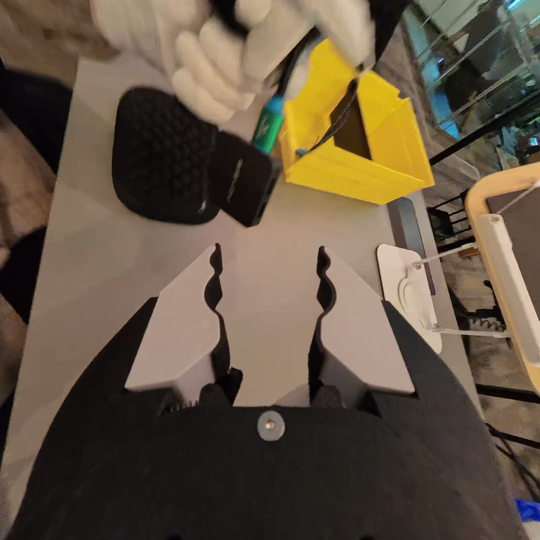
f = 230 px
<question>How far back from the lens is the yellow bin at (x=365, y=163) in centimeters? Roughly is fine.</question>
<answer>approximately 35 centimetres</answer>
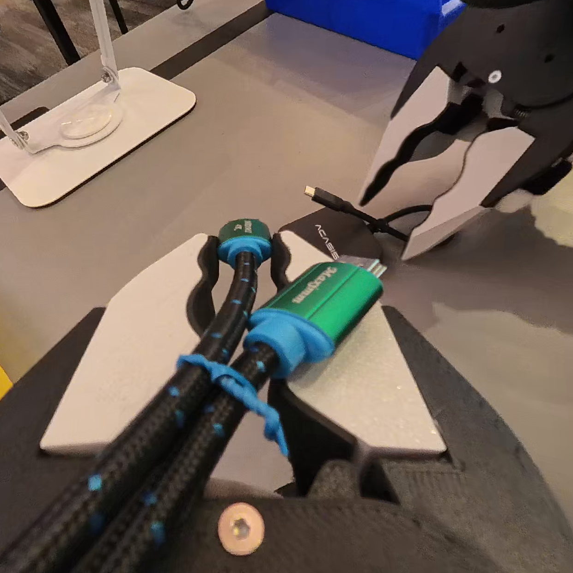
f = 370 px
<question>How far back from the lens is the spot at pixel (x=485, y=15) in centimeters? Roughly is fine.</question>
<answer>approximately 21 centimetres</answer>
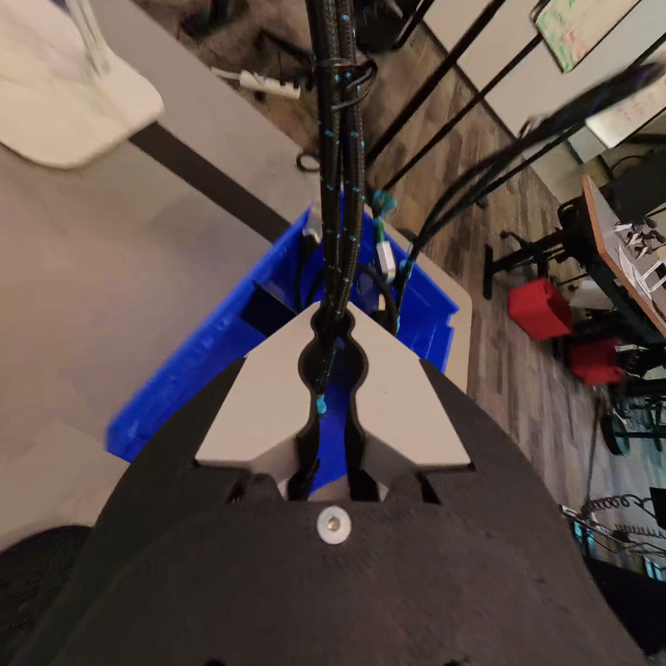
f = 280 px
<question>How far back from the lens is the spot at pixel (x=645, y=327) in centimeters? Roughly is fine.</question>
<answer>approximately 187 centimetres</answer>
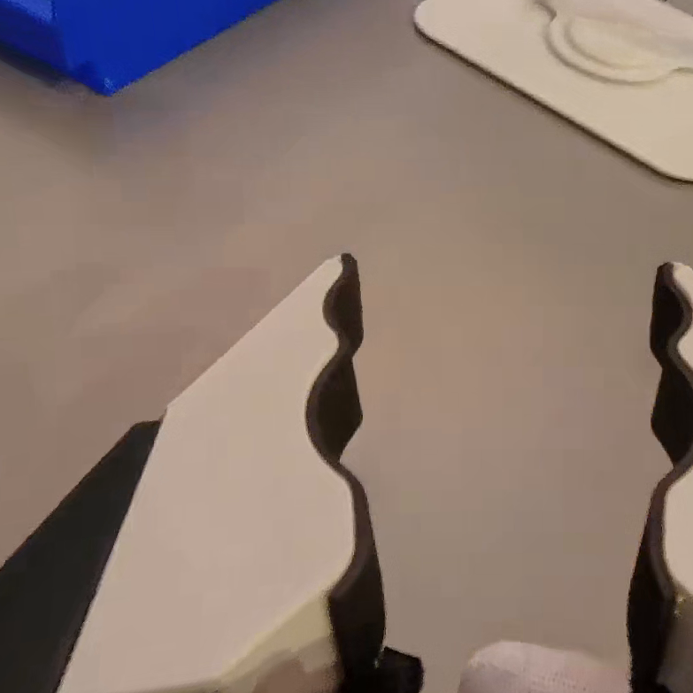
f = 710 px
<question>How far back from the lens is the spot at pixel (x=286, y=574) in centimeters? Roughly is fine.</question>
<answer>approximately 8 centimetres</answer>
